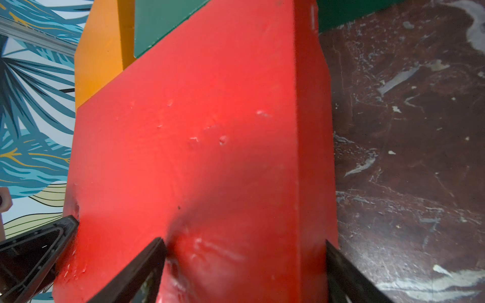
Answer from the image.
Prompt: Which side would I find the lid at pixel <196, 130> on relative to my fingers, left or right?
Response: left

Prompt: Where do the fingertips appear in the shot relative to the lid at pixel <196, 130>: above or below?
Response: below

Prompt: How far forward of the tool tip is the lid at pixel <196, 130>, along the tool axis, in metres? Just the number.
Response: 0.020

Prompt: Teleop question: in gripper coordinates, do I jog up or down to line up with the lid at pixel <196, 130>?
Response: up

